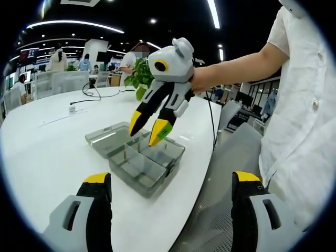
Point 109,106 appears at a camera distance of 57 cm.
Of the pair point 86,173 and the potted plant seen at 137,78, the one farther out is the potted plant seen at 137,78.
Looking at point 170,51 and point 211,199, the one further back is point 211,199.
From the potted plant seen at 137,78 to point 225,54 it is 489 cm.
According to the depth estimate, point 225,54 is 368 cm from the camera.
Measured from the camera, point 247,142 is 24 cm away.
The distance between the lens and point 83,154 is 22 cm.
